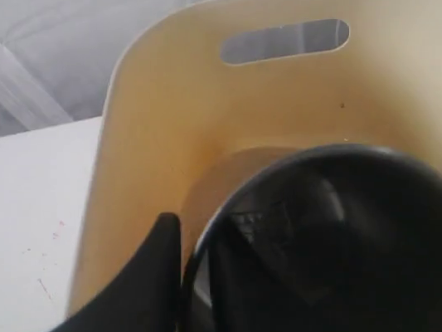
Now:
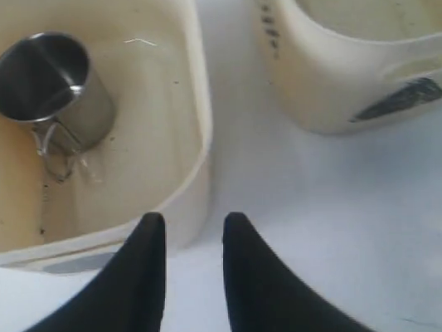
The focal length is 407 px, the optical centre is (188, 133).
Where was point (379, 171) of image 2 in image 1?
out of view
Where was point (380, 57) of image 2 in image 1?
out of view
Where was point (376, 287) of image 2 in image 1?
out of view
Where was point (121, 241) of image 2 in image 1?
on the gripper
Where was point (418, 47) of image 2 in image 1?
out of view
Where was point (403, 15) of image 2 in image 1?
out of view
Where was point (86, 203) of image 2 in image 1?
out of view
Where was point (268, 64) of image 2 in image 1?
out of view
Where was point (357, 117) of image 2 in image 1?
out of view
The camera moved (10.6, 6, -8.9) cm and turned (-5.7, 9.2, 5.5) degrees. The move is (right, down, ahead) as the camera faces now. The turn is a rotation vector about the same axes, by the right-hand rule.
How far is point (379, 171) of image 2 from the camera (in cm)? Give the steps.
Same point in image 1: out of view, so can't triangulate
Depth ~ 33.4 cm
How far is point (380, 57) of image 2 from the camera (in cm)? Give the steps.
Same point in image 1: out of view, so can't triangulate
Depth ~ 22.5 cm
